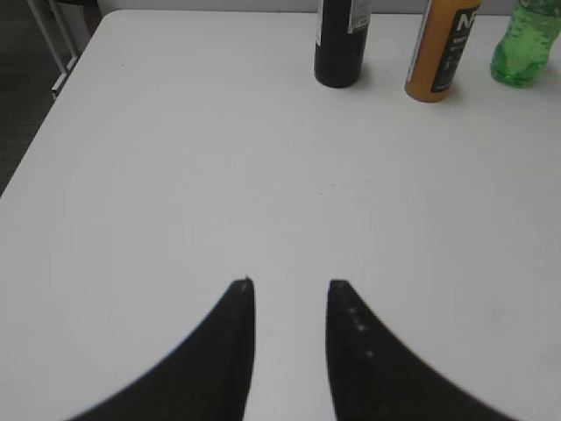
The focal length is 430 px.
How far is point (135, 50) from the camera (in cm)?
59.9
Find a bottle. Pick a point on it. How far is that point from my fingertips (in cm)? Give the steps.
Where the fingertips would meet: pixel (290, 314), depth ~ 12.0 cm
Bottle: pixel (447, 25), depth ~ 45.6 cm
Forward = object depth - fingertip depth = 45.6 - 12.0 = 33.6 cm
Right of the fingertips ~ 17.0 cm
Down from the fingertips ~ -21.3 cm
Distance = sqrt(forward**2 + right**2 + down**2) = sqrt(33.6**2 + 17.0**2 + (-21.3)**2) = 43.3 cm
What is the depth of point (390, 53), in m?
0.60
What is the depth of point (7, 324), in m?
0.35
